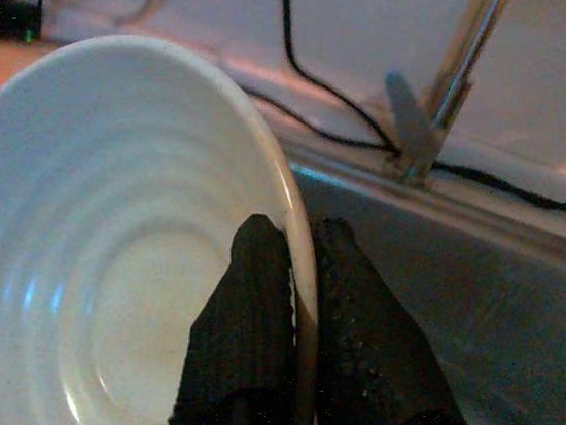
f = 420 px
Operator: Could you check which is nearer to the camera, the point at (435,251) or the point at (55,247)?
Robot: The point at (55,247)
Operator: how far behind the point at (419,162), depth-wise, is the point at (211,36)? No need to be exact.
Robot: 63 mm
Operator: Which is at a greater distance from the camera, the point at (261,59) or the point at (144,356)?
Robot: The point at (261,59)
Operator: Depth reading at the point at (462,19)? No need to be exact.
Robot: 339 mm
